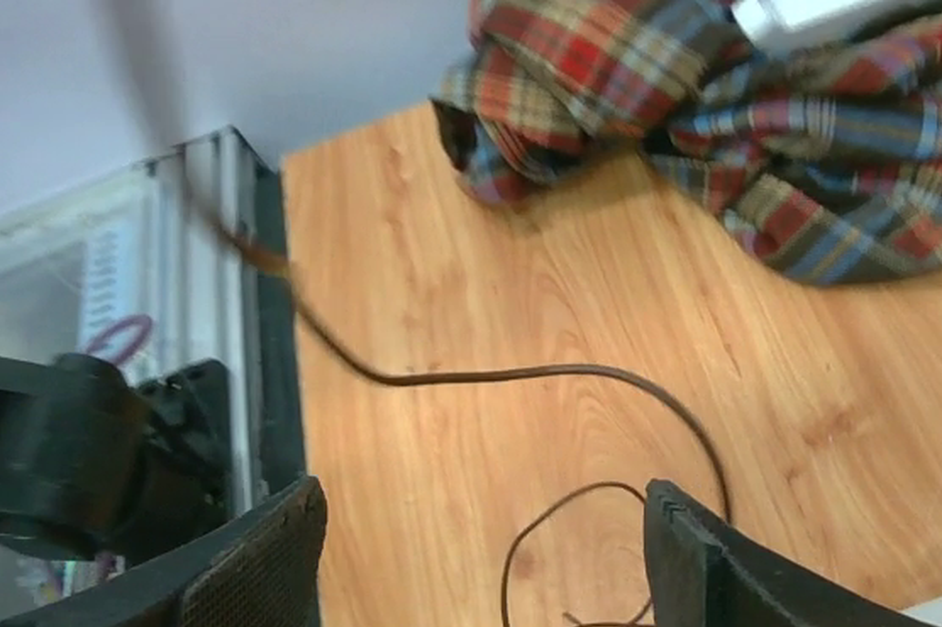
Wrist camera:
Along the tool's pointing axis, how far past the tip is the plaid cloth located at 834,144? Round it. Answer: 25 centimeters
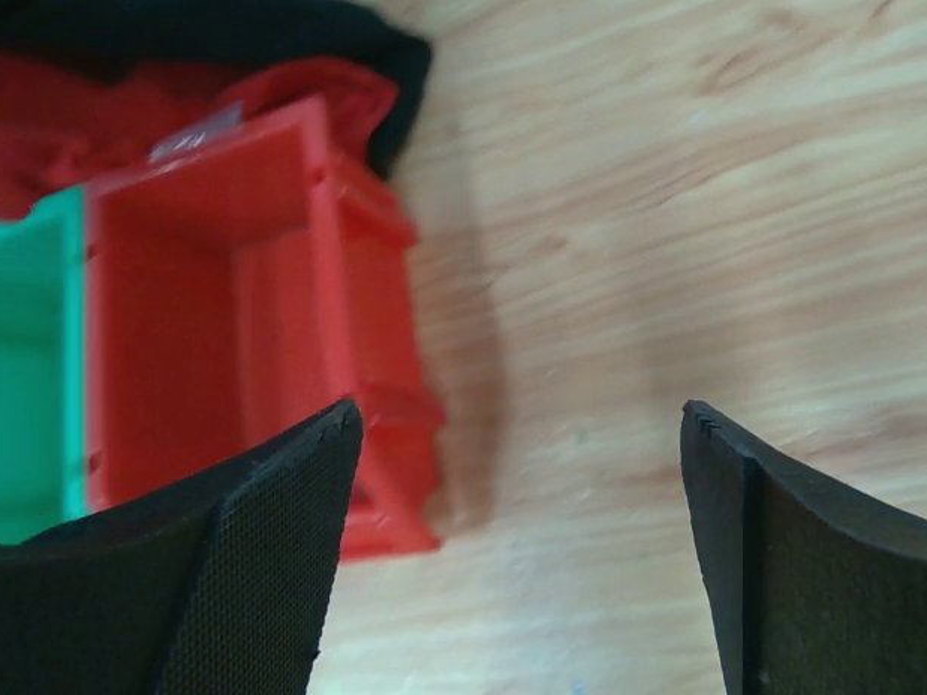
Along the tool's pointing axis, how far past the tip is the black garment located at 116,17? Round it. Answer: 16 centimeters
